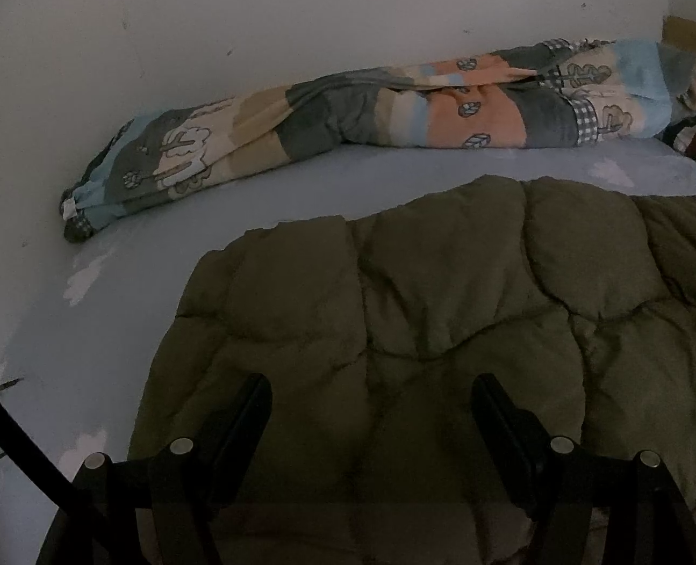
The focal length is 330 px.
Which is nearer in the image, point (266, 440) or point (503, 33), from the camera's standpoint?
point (266, 440)

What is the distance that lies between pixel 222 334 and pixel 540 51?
2.730 ft

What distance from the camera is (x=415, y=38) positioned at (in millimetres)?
787

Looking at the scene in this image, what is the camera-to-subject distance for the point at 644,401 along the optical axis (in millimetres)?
83

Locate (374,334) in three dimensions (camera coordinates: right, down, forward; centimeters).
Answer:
(1.3, 2.4, 15.5)

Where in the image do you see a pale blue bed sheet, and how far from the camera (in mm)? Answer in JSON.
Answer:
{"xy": [321, 174], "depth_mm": 548}

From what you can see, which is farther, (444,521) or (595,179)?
(595,179)

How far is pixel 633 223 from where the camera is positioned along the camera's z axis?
0.454 ft

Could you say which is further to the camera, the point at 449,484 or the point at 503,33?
the point at 503,33

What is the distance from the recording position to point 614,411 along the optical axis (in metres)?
0.087

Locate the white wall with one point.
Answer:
(267, 13)

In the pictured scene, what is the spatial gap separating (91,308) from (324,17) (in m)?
0.956

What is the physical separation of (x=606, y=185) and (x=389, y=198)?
365 millimetres

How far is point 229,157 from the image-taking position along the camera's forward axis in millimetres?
576

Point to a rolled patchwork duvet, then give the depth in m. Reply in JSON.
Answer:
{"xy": [375, 120], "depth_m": 0.538}

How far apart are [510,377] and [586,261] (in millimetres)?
71

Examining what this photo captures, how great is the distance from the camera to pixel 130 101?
0.827 m

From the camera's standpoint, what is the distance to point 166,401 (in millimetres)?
148

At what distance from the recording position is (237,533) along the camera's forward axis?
3.92 inches

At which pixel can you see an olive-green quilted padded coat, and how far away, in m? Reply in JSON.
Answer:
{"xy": [456, 319], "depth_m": 0.138}

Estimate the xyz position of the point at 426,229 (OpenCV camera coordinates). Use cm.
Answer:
(4.0, -2.8, 16.7)
